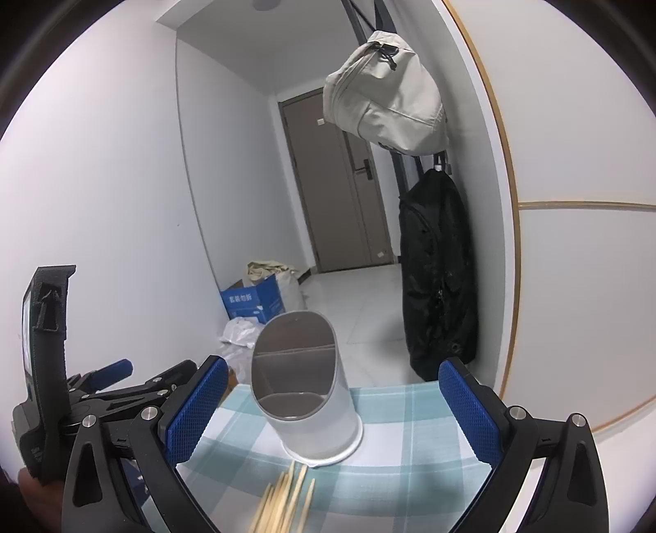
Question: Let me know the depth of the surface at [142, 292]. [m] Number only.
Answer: 0.930

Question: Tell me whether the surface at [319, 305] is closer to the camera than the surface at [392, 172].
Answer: yes

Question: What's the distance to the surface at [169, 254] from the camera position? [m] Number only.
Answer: 1.107

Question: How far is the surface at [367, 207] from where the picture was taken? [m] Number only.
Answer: 2.437

